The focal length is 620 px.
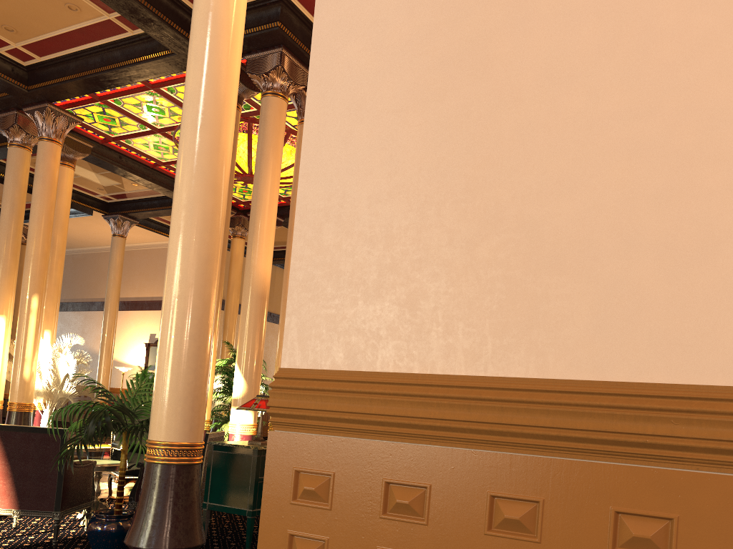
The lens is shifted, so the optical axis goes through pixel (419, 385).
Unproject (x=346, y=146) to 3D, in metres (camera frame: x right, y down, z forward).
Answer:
(-0.23, -0.75, 1.96)

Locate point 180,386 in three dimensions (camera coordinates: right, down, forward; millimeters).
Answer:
(-1536, 7, 4072)

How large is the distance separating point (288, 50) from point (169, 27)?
1.50 m

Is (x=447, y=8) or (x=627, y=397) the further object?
(x=447, y=8)

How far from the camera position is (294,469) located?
192 centimetres

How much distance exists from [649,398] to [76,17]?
32.7 feet

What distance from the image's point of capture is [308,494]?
6.21 feet

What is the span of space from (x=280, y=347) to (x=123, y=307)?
15.0 meters

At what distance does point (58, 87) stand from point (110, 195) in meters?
6.56

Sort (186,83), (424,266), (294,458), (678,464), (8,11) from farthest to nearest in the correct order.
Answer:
(8,11) → (186,83) → (294,458) → (424,266) → (678,464)

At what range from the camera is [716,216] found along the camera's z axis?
148cm

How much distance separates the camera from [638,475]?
1495 millimetres

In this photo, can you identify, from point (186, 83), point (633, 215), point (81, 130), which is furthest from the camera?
point (81, 130)

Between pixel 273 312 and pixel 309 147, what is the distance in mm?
20448

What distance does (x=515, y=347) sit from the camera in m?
1.67

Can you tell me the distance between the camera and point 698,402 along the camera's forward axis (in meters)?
1.45

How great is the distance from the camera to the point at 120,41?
883 cm

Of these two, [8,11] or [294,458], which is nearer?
[294,458]

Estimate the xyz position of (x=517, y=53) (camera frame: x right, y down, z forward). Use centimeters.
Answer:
(27, -92, 173)

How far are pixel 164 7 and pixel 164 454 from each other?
6.58 metres

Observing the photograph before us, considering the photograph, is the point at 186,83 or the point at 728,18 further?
the point at 186,83

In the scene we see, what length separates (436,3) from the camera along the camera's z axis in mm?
1857

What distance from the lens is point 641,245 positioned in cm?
155
